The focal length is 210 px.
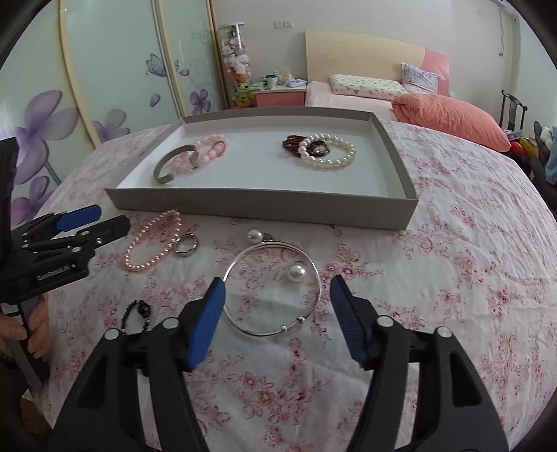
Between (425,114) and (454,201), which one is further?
(425,114)

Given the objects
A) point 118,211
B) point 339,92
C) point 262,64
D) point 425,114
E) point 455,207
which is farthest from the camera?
point 262,64

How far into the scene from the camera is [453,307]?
109 mm

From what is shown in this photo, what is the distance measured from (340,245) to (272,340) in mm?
86

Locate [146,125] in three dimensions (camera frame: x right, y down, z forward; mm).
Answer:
(-822, -626, 1054)

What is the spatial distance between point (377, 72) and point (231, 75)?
139.6 centimetres

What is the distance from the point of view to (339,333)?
11.5 centimetres

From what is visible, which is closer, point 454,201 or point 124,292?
point 124,292

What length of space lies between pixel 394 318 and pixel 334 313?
4.2 cm

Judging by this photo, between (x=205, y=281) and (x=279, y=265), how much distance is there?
0.056 metres

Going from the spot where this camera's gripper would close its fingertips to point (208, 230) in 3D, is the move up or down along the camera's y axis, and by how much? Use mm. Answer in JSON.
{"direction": "up", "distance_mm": 32}

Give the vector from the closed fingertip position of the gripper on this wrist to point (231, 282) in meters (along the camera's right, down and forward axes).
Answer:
(-0.034, 0.003, 0.016)

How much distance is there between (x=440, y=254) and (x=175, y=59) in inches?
70.51

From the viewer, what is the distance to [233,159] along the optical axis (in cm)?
25.6

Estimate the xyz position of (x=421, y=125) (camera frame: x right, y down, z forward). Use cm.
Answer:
(71.7, -50.4, 81.5)

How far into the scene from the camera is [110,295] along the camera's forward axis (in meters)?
0.140

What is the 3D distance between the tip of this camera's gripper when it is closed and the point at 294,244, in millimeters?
43

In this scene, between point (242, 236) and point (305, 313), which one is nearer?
point (305, 313)

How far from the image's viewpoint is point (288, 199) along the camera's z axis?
15.7cm

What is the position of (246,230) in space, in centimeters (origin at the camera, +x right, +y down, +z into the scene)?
(-2.6, 0.4, 17.7)

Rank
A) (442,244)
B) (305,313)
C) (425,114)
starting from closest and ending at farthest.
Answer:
(305,313) < (442,244) < (425,114)

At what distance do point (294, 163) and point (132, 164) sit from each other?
219mm

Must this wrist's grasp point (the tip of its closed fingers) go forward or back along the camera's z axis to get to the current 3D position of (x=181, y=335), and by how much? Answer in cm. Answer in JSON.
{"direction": "back", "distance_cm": 6.0}

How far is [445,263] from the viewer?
0.441 feet

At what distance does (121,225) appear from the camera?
148 millimetres

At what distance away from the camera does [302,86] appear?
1606mm

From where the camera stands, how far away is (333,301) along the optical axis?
0.352 feet
